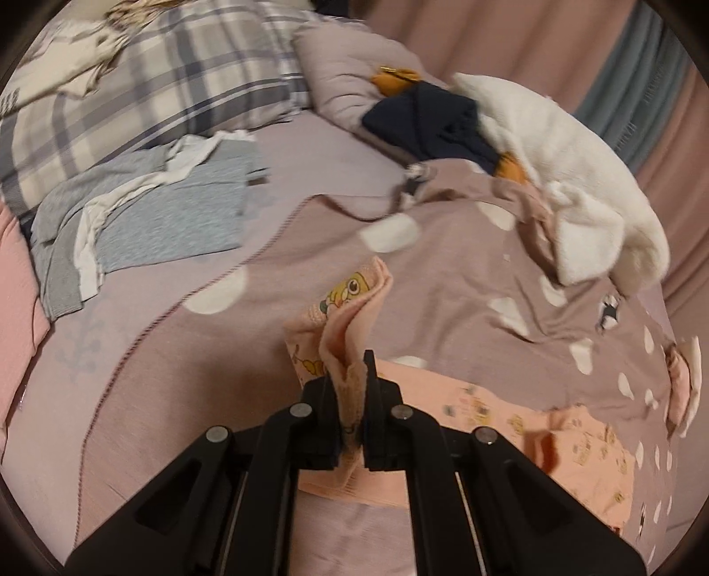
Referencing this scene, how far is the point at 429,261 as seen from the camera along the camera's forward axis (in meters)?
0.29

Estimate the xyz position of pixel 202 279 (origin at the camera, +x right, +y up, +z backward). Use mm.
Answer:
(-139, 10, -220)

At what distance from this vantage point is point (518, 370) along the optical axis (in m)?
0.26

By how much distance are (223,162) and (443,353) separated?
32.8cm

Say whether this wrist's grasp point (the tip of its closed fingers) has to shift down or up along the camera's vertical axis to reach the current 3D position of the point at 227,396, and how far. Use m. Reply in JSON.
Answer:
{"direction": "down", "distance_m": 0.043}

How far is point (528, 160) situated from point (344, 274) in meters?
0.40

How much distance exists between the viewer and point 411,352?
0.772ft

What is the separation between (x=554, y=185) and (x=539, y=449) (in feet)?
1.31

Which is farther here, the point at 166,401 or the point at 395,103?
the point at 395,103

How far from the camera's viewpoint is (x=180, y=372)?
169 millimetres

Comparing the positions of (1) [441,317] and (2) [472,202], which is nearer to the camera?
(1) [441,317]

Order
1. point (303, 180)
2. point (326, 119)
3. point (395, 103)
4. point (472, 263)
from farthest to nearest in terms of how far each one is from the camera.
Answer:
point (326, 119), point (395, 103), point (303, 180), point (472, 263)

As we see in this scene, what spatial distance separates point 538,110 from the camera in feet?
1.12

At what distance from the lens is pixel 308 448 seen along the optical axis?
65 millimetres

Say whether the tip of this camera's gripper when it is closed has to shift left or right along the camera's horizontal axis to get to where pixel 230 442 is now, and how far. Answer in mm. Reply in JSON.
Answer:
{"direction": "left", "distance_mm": 35}

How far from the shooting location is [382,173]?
0.41 m

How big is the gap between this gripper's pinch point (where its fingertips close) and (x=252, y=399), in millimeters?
100

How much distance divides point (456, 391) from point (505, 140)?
1.401 feet

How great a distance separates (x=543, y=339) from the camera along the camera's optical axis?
0.29m

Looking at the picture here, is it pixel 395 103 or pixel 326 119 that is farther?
pixel 326 119

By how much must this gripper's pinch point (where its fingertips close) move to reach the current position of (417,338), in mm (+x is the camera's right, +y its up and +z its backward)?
(57, -9, -114)

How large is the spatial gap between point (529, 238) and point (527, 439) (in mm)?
316

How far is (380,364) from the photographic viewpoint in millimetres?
218

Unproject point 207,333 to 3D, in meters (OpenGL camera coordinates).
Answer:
(-0.119, -0.034, -0.194)

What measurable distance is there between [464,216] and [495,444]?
0.32 metres

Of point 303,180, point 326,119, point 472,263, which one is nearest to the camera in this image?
point 472,263

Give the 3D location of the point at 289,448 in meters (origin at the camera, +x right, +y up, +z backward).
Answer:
(-0.017, -0.041, -0.061)
